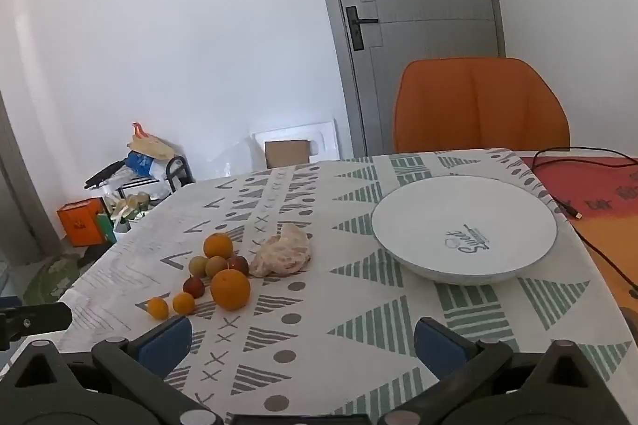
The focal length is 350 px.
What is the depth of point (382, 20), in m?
1.446
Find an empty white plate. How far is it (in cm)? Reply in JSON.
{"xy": [464, 228], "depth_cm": 38.0}
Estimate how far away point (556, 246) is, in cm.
30.5
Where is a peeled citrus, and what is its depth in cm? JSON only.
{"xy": [282, 250], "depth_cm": 38.0}
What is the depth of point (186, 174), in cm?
203.8
